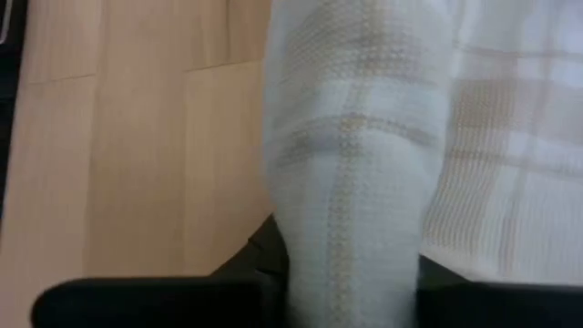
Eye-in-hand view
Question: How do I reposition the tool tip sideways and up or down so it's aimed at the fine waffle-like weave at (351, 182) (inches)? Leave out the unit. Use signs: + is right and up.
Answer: +0.1, +1.1

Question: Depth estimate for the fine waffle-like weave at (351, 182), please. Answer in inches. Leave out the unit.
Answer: 2.7

